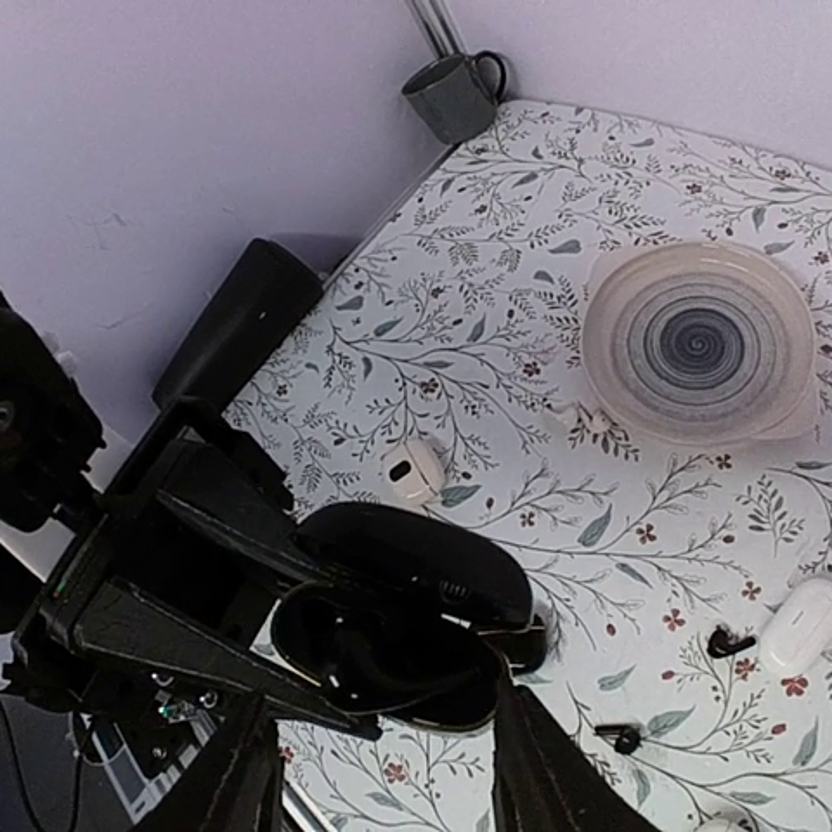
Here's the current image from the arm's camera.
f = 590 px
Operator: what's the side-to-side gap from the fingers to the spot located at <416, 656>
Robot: Right: 0.7 cm
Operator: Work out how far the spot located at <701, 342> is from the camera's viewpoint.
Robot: Roughly 40.1 cm
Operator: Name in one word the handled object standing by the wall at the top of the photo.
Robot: Mug
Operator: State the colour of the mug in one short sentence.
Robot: The mug is dark grey.
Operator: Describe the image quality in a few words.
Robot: Slightly grainy and soft.
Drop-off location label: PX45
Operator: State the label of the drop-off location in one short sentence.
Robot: The drop-off location is labelled PX45.
